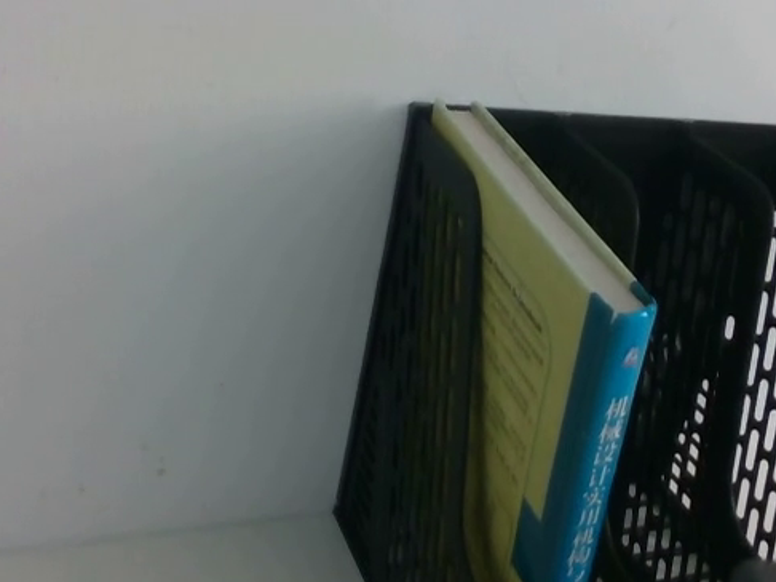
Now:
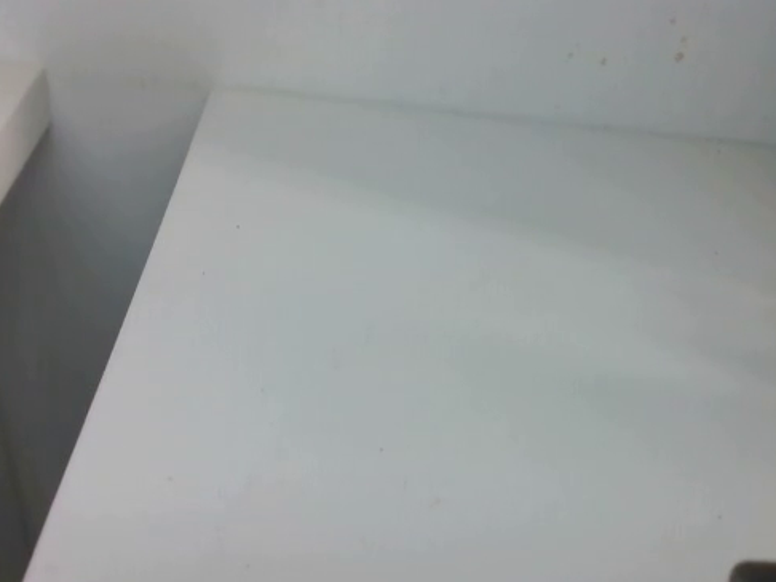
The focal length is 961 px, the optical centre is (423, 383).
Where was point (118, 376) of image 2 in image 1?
out of view
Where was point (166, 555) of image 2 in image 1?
out of view
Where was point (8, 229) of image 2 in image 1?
out of view
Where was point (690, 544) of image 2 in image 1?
out of view
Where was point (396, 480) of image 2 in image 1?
out of view
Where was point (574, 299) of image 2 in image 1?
out of view
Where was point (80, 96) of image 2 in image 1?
out of view
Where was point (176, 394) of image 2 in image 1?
out of view
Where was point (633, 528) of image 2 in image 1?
out of view
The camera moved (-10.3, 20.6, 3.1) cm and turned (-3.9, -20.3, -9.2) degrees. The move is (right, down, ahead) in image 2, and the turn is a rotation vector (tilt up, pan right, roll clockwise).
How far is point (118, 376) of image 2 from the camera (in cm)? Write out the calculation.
Same point in image 1: out of view, so can't triangulate
Estimated depth ≈ 36.0 cm
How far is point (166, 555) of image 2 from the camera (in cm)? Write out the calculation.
Same point in image 1: out of view, so can't triangulate
Estimated depth ≈ 29.8 cm
